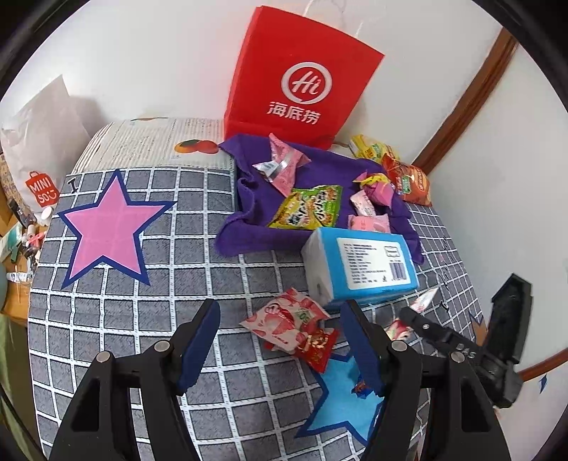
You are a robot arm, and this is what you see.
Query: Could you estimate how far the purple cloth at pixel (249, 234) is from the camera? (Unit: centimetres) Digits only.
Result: 24.8
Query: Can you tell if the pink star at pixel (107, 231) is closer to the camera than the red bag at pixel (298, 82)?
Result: Yes
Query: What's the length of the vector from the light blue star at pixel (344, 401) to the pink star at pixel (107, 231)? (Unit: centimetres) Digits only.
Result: 36.0
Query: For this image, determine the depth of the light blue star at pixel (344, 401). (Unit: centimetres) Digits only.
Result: 20.0
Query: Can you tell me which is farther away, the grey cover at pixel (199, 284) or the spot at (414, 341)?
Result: spot at (414, 341)
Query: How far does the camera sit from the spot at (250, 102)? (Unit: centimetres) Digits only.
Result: 31.1
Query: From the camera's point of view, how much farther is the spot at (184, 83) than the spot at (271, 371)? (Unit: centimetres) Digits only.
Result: 12.1
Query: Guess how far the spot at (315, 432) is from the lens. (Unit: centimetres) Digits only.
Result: 17.0
